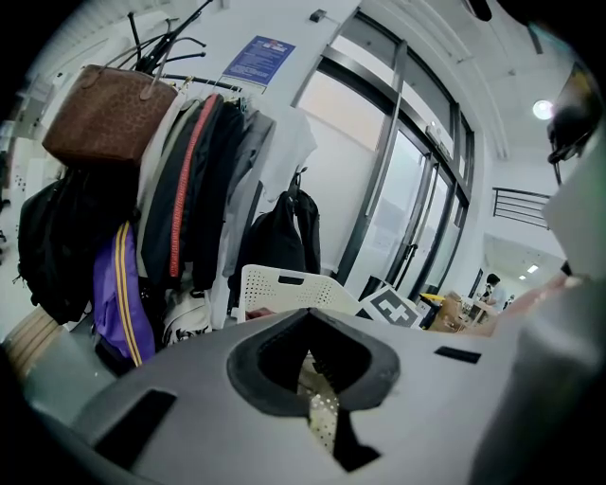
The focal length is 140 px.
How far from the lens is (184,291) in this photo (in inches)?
23.17

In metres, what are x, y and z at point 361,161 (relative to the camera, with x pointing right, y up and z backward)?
(0.518, 0.727, -1.188)

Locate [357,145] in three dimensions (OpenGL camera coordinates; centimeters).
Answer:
(48.1, 87.3, -114.4)

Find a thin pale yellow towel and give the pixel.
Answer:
(319, 417)

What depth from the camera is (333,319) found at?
8.7 centimetres

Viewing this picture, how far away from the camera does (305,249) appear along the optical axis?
0.629 meters

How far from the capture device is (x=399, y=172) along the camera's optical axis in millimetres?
1314

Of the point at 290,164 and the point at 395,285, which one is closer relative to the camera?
the point at 290,164

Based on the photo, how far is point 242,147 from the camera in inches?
18.06

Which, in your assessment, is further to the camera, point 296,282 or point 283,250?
point 283,250

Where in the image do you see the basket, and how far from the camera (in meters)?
[284,289], 0.351 meters

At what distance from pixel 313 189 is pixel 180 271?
1044 mm

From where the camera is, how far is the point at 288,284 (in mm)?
354

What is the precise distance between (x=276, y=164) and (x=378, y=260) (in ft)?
4.800

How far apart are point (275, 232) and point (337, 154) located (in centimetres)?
102.4

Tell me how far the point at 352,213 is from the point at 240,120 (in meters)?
1.131

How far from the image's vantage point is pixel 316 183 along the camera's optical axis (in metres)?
1.139

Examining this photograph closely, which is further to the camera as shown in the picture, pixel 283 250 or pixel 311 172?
pixel 311 172

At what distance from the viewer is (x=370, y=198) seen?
1.205m
